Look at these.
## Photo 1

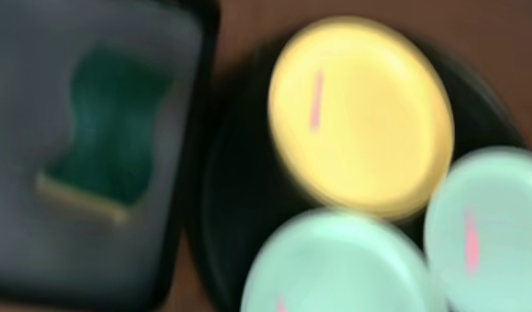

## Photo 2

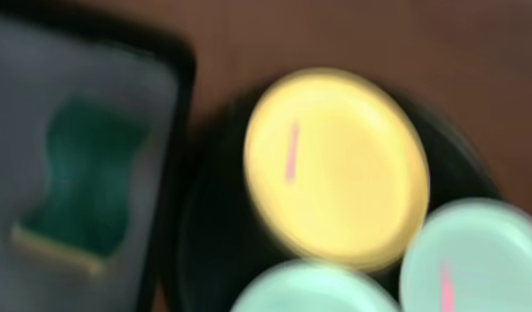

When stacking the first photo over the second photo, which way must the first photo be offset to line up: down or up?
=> Down.
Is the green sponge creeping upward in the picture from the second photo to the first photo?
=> Yes.
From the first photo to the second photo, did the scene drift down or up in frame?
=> Down.
